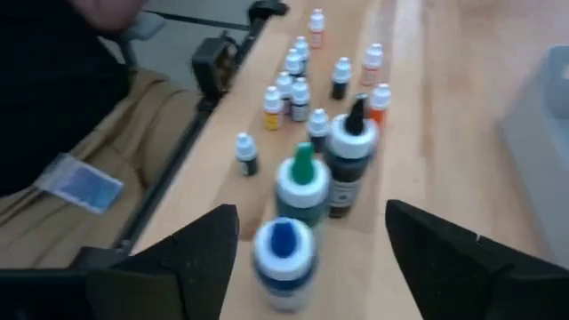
Query: First claim: the white cap at pixel [342, 70] is not nearer the camera than the blue-capped bottle at pixel [285, 260]. Second claim: the blue-capped bottle at pixel [285, 260] is not nearer the camera than the white cap at pixel [342, 70]. Which is accurate, the second claim or the first claim? Format: JSON
Result: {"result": "the first claim"}
Query: If only the white cap at pixel [342, 70] can be moved, which way, right or left, should it go in the camera image to line up with the gripper? Format: JSON
Result: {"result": "left"}
Query: To get the white cap at pixel [342, 70] sharp after focusing on the blue-capped bottle at pixel [285, 260], would the focus have to move farther out? Format: JSON
Result: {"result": "yes"}
